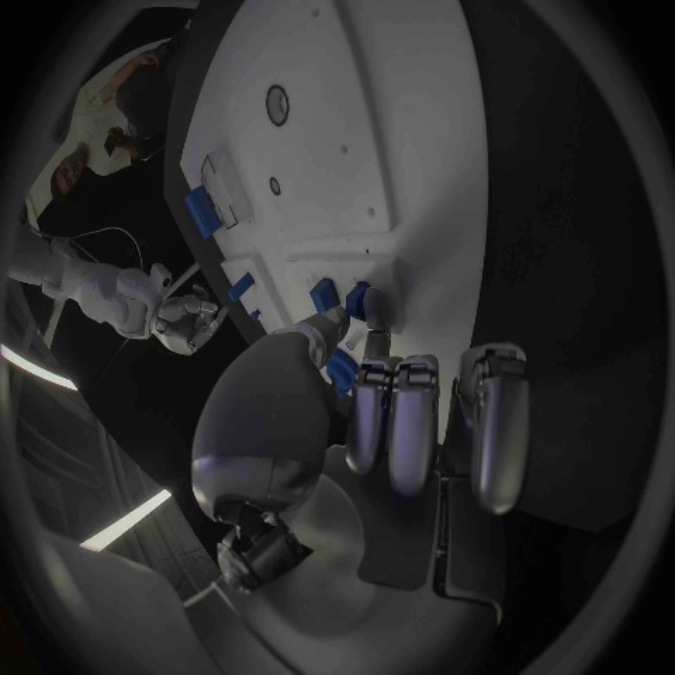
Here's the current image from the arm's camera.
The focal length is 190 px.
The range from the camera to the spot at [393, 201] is 9 cm.
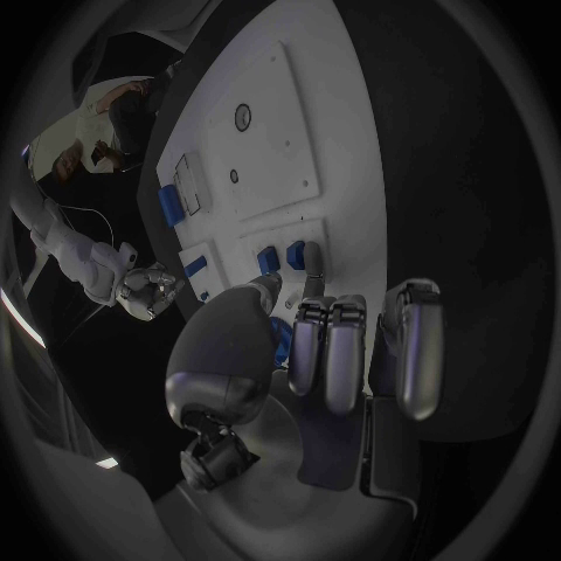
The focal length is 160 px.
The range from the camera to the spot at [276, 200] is 14 cm.
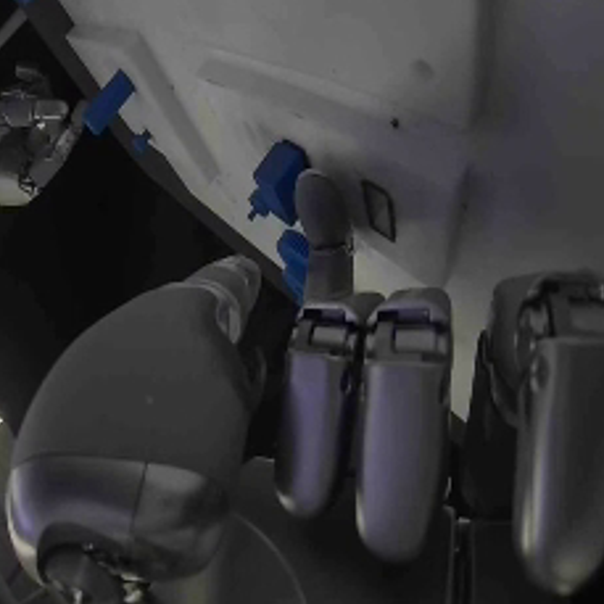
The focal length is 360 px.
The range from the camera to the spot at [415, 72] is 6 cm.
